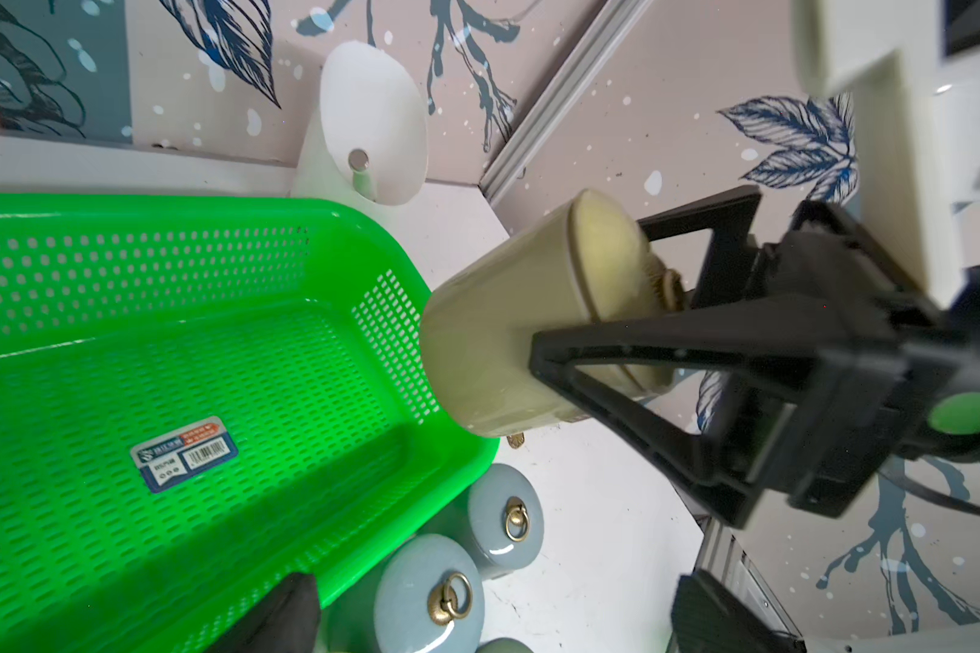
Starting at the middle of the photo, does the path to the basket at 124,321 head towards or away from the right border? away from
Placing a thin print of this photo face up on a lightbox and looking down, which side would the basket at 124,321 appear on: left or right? left
